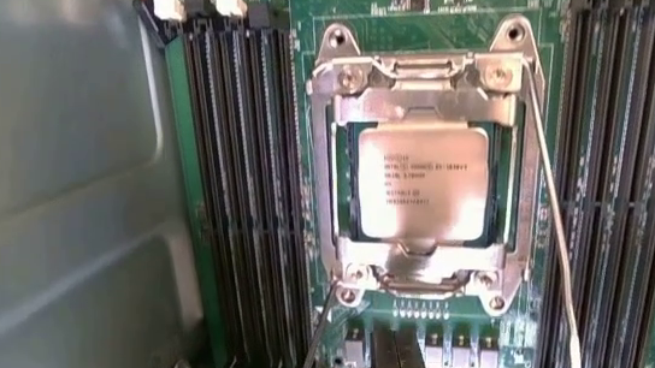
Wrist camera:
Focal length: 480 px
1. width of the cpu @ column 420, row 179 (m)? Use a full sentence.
The width across the cpu @ column 420, row 179 works out to 0.043m.
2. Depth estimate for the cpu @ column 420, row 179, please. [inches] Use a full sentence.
The distance between the lens and the cpu @ column 420, row 179 is 6.2in.
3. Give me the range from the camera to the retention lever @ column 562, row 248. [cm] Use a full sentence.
The estimated depth of the retention lever @ column 562, row 248 from the camera is 15.9cm.
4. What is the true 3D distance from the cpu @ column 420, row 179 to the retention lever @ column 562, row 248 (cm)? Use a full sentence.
The distance from the cpu @ column 420, row 179 to the retention lever @ column 562, row 248 is 5.3cm.
